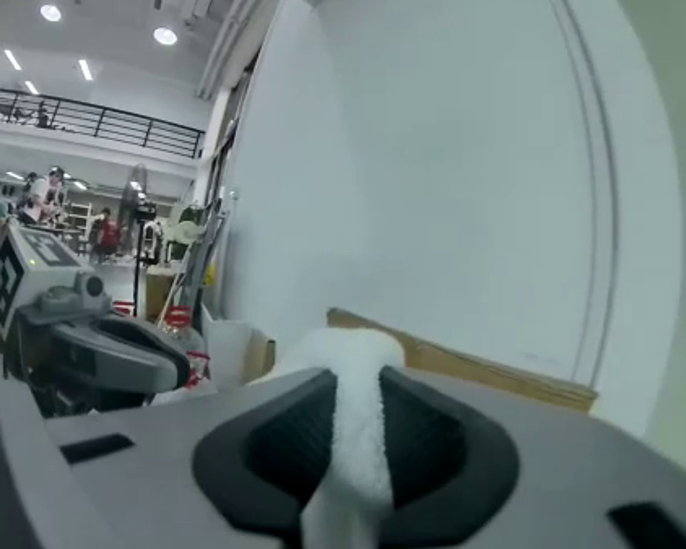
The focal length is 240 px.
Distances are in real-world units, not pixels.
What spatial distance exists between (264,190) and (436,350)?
1118 millimetres

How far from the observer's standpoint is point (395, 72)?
0.53 meters

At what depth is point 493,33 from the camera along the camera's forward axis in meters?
0.32

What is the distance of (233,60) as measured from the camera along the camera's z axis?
3382mm

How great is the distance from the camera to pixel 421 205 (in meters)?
0.48

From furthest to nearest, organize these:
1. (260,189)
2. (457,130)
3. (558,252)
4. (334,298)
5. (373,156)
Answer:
1. (260,189)
2. (334,298)
3. (373,156)
4. (457,130)
5. (558,252)

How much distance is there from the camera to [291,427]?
79 mm

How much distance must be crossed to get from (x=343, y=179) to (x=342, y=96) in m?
0.34

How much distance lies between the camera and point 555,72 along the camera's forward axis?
24.7 centimetres

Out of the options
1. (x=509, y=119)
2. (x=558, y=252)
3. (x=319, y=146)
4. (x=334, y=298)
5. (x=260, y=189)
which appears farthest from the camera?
(x=260, y=189)

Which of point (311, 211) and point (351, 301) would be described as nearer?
point (351, 301)

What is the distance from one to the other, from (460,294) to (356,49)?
35.73 inches

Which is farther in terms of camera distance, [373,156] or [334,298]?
[334,298]

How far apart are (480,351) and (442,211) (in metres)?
0.27

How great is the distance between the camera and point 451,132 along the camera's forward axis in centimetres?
42.0

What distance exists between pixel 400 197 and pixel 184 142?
6.37m

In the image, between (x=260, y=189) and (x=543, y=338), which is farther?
(x=260, y=189)

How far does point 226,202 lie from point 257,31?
3504 mm

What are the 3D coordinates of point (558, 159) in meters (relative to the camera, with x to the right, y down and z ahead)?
(0.337, -0.171, 0.274)

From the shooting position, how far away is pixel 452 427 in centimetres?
6.7

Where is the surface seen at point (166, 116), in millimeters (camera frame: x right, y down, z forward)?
(-4120, -3469, 4229)

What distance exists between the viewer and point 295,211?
2.970ft

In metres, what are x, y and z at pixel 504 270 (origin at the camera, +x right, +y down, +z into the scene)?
(0.264, -0.001, 0.353)
